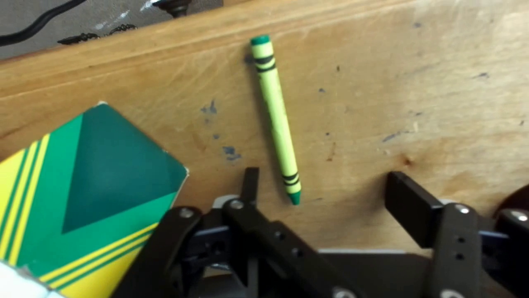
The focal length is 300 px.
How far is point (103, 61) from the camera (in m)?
0.15
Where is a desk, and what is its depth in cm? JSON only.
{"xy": [351, 104], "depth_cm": 14.3}
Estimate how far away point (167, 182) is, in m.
0.15
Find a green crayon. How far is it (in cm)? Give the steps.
Location: (279, 120)
Edges: (259, 35), (295, 205)
Span in pixels = sqrt((295 - 259)^2 + (205 - 35)^2) = 174 px
True span ≈ 9.0 cm
Depth = focal length * true span / span in pixels = 300 * 9.0 / 174 = 15.5 cm
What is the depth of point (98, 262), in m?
0.10
